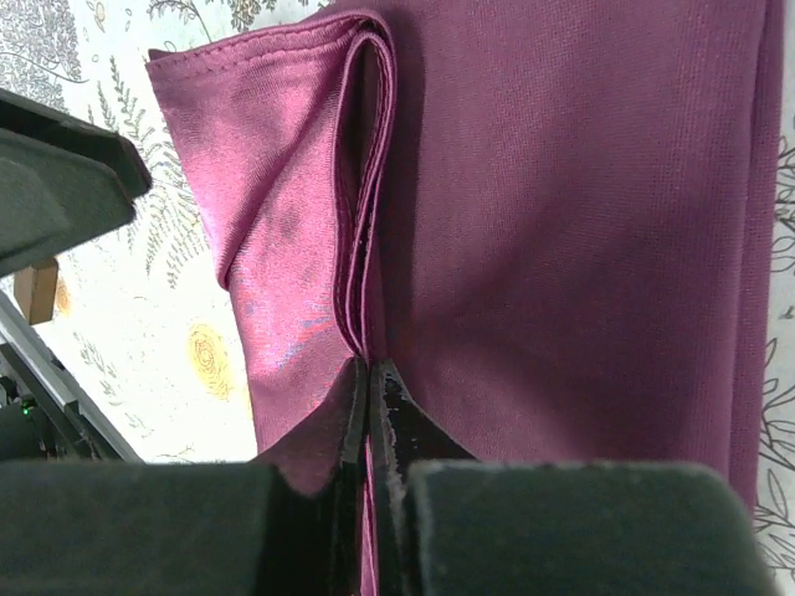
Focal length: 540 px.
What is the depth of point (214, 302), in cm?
22.8
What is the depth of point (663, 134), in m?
0.099
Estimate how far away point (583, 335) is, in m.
0.121
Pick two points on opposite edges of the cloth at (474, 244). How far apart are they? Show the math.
Physical size ≈ 15.1 cm
Edge pixels: (209, 237), (768, 252)
Size in pixels = √((768 - 209)² + (252 - 237)²) = 559 px
